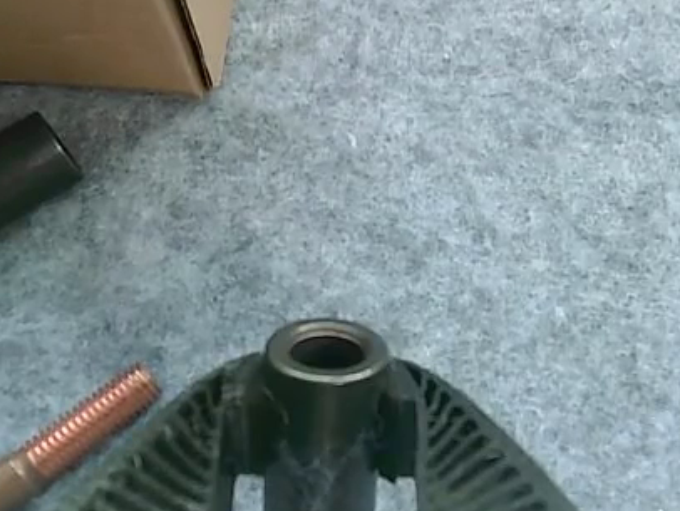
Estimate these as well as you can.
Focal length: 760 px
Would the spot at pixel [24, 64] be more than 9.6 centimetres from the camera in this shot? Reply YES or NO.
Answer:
YES
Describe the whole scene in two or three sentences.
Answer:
A gripper with two dark, ribbed fingers holds a dark hollow cylinder at the bottom of the view, above a mottled grey, felt-like surface. On the left lie another dark cylinder and a copper-coloured threaded rod, both partly out of view. Part of a brown cardboard box shows in the top left corner.
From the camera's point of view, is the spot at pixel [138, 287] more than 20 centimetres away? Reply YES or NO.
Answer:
NO
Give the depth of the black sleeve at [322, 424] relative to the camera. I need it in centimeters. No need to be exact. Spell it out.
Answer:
eleven centimetres
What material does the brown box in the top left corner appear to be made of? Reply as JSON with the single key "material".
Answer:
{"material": "cardboard"}
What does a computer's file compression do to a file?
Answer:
It encodes the file's data so that it usually takes up less storage space.
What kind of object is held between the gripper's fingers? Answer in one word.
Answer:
Tube
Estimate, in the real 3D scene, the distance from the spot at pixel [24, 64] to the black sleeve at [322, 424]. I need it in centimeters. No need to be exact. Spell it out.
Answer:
twelve centimetres
